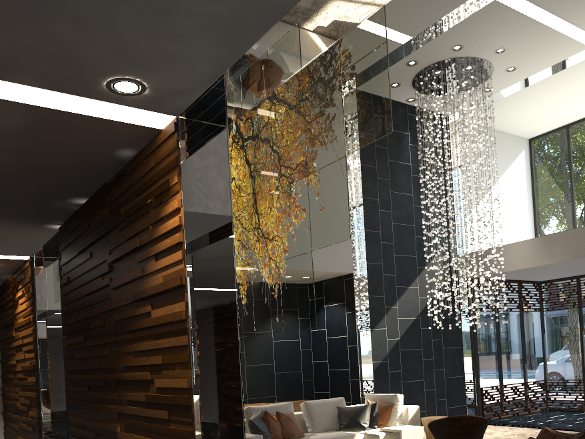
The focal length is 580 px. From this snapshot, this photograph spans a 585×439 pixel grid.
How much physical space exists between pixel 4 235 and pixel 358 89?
3.83 metres

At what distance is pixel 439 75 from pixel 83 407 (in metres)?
7.87

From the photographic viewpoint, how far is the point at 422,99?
10232 millimetres

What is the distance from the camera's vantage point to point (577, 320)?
11548 millimetres

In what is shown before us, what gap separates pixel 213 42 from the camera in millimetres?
2680

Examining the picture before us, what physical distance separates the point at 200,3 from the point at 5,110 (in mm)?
1395

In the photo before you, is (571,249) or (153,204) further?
(571,249)

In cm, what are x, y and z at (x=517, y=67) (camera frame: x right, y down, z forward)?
(365, -240, 999)

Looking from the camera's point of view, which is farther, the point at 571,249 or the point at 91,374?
the point at 571,249

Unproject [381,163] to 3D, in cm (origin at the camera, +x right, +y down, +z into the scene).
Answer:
(155, -93, 1042)

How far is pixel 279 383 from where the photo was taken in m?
9.73

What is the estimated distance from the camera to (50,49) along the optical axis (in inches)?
105

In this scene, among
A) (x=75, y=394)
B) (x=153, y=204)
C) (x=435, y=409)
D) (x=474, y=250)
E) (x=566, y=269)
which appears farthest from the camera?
(x=566, y=269)

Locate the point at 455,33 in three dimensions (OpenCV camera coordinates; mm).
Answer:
(2342, -2581, 8947)

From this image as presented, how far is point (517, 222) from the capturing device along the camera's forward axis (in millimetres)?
12395

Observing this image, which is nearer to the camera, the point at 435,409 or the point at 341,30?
the point at 341,30

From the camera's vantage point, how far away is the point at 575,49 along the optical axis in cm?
953

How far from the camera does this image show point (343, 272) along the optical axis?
31.0ft

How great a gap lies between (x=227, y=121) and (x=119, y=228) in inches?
47.4

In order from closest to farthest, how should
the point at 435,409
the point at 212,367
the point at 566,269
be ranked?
the point at 212,367 → the point at 435,409 → the point at 566,269

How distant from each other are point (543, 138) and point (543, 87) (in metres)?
2.43

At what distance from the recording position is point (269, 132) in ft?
16.2

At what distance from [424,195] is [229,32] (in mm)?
8715
